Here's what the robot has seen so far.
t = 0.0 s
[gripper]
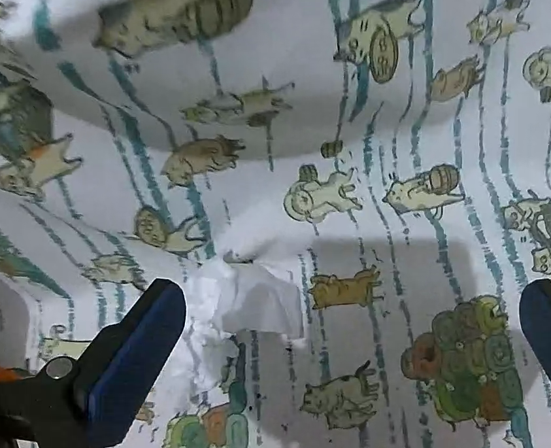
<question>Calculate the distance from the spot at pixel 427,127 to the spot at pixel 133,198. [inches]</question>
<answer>6.6 inches</answer>
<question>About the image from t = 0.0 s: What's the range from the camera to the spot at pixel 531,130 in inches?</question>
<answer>8.4 inches</answer>
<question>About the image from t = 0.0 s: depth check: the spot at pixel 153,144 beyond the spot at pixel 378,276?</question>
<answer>No</answer>
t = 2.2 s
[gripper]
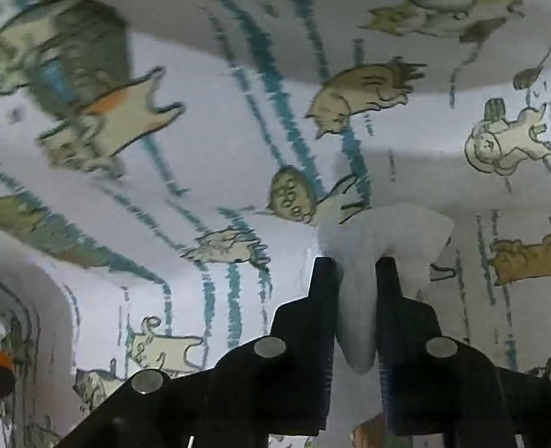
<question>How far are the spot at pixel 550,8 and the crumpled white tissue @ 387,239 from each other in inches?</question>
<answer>3.6 inches</answer>
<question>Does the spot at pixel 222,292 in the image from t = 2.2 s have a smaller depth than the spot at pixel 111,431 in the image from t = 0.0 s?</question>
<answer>No</answer>
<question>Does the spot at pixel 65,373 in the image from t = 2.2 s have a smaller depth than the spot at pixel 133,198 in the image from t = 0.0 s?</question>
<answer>No</answer>
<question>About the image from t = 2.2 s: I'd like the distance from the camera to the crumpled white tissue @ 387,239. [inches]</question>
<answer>5.3 inches</answer>
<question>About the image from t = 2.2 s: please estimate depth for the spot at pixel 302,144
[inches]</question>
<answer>5.2 inches</answer>
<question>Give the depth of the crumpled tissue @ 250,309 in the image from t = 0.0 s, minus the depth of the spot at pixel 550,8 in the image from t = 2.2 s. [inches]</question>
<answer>5.7 inches</answer>
